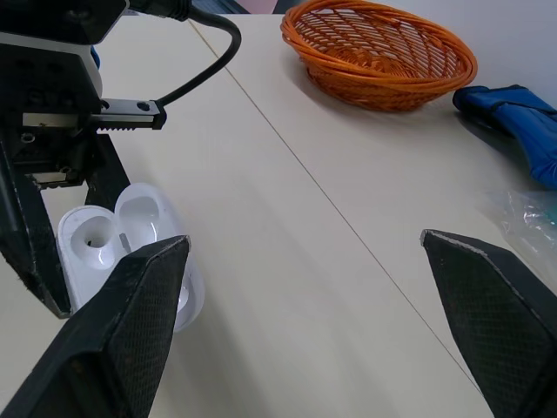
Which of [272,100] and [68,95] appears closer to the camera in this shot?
[68,95]

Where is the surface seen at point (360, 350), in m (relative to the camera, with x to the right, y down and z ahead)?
(0.056, 0.097, 0.232)

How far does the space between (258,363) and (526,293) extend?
17.8cm

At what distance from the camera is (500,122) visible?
1.430 feet

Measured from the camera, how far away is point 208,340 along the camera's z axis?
0.697 feet

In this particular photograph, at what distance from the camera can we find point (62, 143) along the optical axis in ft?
0.469

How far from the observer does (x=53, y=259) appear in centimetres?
10.3

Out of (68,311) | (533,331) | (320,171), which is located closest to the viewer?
(533,331)

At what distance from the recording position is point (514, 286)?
0.211ft

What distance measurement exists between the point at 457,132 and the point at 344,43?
232 millimetres

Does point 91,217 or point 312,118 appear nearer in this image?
point 91,217

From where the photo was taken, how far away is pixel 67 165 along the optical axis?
149 millimetres

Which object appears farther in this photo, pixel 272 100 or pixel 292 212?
pixel 272 100

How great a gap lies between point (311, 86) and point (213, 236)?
31.0 centimetres

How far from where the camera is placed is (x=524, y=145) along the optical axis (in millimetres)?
402

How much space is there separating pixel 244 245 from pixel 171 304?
7.38 inches

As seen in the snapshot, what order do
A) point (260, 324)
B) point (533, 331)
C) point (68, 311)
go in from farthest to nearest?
point (260, 324), point (68, 311), point (533, 331)

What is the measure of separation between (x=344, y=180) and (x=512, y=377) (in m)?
0.303

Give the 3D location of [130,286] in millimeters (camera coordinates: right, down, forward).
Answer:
(-30, 15, 67)

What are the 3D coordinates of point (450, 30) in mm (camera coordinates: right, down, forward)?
(274, -287, 538)

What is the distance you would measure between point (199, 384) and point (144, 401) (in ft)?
0.468

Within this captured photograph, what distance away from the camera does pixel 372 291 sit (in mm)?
270

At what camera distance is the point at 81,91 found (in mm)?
133
